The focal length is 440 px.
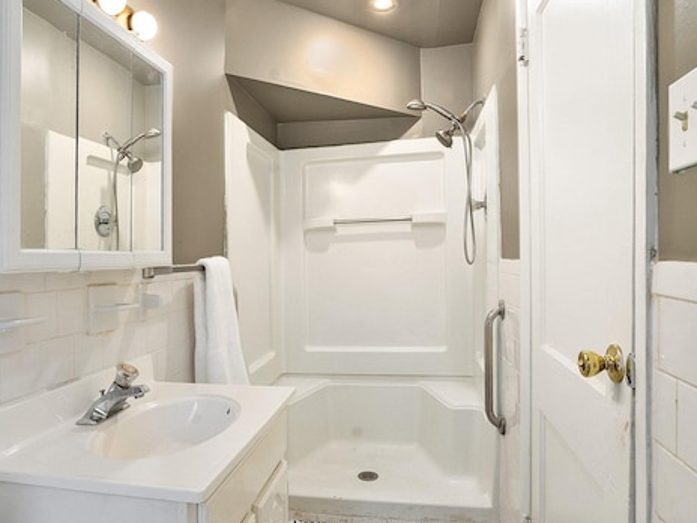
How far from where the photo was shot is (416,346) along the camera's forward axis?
276 cm

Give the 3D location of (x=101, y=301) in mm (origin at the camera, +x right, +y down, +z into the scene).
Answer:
(-688, 111, 1178)

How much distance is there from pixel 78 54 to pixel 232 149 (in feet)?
3.53

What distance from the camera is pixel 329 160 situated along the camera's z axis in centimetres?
285

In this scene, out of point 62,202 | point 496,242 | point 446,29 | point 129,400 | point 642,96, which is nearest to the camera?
point 642,96

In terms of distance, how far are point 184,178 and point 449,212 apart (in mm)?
1612

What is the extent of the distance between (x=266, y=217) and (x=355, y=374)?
1.13 metres

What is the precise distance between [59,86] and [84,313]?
56 cm

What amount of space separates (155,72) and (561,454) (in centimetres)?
159

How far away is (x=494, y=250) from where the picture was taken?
6.63 ft

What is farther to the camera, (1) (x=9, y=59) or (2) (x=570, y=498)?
(2) (x=570, y=498)

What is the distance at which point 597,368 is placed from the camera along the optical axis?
2.78ft

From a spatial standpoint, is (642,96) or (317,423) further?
(317,423)

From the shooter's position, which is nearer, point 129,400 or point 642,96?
point 642,96

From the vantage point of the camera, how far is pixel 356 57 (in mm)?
2522

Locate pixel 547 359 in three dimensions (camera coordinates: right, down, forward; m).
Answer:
(0.54, 0.27, 1.25)

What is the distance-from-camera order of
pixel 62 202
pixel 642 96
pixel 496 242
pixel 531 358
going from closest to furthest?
1. pixel 642 96
2. pixel 62 202
3. pixel 531 358
4. pixel 496 242

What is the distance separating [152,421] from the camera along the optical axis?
1.18 meters

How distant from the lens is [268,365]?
252 centimetres

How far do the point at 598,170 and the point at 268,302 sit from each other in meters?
2.01

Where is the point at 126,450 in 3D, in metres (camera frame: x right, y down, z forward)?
(-0.57, 0.49, 1.09)

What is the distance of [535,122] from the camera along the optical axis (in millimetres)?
1361

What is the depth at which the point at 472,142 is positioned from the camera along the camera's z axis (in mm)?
2540
